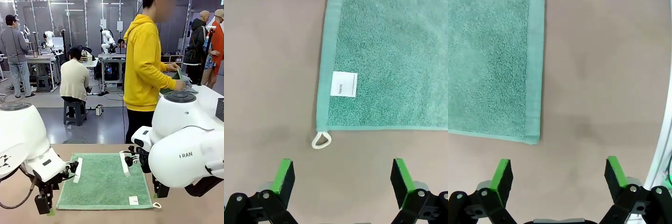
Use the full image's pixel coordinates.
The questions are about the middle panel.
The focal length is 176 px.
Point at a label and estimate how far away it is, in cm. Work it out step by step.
Pixel: (343, 84)
Edges: (331, 83), (356, 85)
Size in the image = sqrt((356 - 331)**2 + (85 - 83)**2) = 25 px
Real size ~ 3.3 cm
Distance = focal length * real size / size in the image = 176 * 3.3 / 25 = 23.2 cm
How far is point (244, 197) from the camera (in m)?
0.084
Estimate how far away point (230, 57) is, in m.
0.181
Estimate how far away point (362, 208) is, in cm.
33.9
